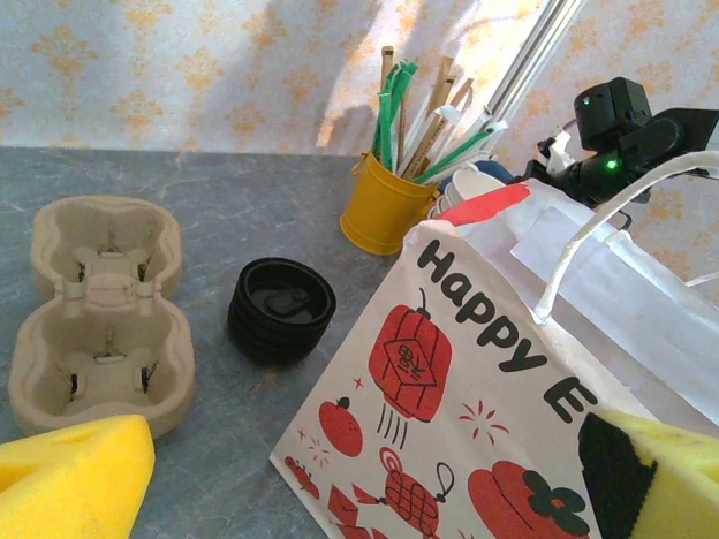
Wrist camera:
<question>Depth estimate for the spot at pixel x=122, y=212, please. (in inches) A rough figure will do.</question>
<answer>About 15in.</answer>
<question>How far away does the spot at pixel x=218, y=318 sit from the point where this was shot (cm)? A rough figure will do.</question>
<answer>About 43cm.</answer>
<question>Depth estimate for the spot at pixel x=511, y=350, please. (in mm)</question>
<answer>About 182mm.</answer>
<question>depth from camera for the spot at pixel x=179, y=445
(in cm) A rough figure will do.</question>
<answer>About 34cm.</answer>
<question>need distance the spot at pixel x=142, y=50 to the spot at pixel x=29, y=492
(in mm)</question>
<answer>About 563mm.</answer>
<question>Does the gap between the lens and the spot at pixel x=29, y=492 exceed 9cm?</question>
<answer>Nope.</answer>
